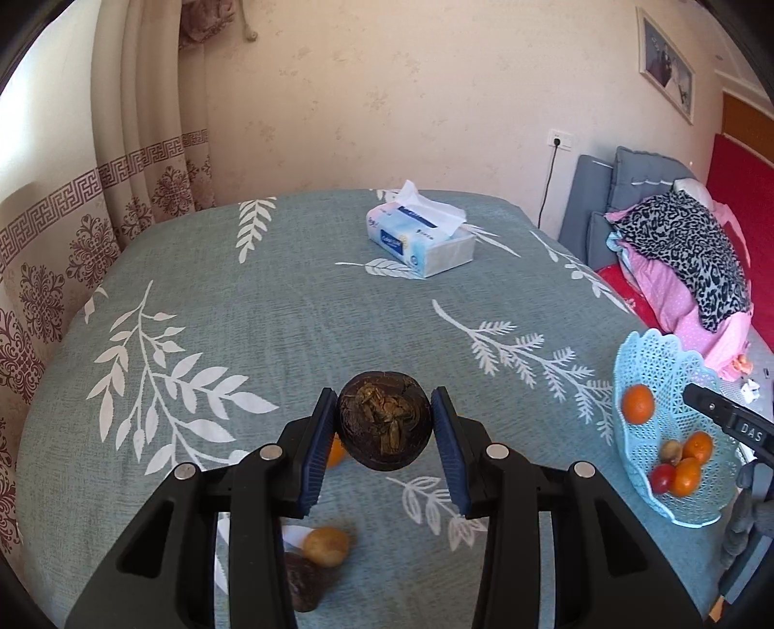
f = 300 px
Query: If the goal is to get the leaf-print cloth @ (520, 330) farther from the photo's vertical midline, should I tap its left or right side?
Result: left
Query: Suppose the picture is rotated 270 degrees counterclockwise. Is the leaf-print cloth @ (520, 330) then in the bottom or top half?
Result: bottom
